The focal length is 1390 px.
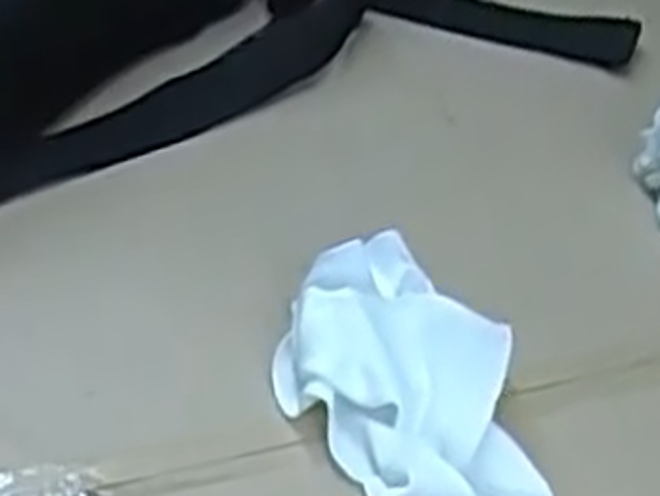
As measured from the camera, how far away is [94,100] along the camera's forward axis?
18.05 inches

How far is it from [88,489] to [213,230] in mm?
110

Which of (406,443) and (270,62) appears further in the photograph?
(270,62)

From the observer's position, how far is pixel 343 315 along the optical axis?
0.357 m

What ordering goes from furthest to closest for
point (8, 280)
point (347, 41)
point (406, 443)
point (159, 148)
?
point (347, 41), point (159, 148), point (8, 280), point (406, 443)

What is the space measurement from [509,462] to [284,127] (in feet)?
0.548

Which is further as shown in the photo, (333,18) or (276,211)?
(333,18)

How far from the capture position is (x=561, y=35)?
0.507m

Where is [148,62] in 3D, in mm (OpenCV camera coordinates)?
(-63, -64, 476)

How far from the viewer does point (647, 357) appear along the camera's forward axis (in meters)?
0.392

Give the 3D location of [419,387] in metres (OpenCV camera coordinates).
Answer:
(0.022, 0.035, 0.348)

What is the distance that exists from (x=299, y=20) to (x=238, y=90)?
0.109 ft

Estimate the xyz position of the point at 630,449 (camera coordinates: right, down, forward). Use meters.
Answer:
(0.077, 0.051, 0.363)

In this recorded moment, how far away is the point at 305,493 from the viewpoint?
34.0 cm

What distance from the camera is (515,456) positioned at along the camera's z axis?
1.108ft

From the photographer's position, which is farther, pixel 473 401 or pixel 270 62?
pixel 270 62

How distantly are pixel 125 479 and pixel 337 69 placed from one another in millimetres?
200

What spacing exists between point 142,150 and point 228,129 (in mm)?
30

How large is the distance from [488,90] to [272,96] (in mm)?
75

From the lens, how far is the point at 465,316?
1.186 feet

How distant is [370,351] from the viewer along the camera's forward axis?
353 mm

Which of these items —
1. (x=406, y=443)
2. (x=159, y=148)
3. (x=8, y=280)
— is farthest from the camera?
(x=159, y=148)

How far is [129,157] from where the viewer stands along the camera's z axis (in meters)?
0.442
